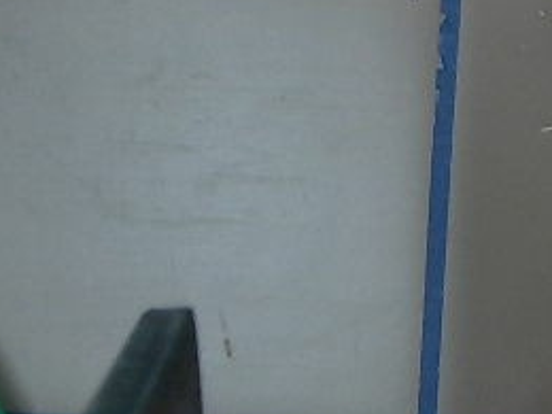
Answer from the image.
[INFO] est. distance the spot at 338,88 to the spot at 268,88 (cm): 3.4
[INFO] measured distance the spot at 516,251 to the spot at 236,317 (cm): 14.3
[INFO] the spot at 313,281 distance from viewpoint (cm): 50.1
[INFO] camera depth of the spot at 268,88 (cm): 47.8
